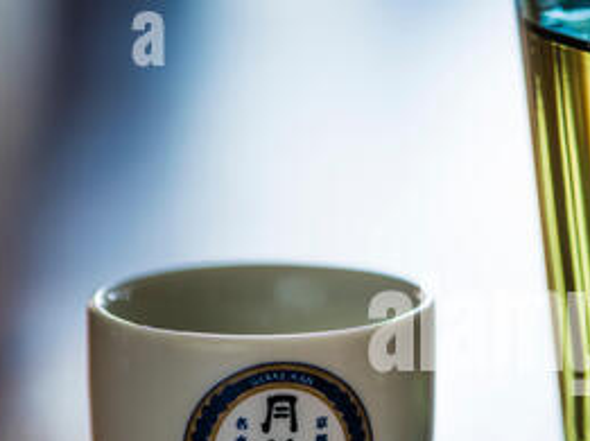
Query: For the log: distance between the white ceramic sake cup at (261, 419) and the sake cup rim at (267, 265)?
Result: Measured point to point, the white ceramic sake cup at (261, 419) and the sake cup rim at (267, 265) are 1.7 inches apart.
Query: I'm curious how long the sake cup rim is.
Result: The actual length of the sake cup rim is close to 2.1 inches.
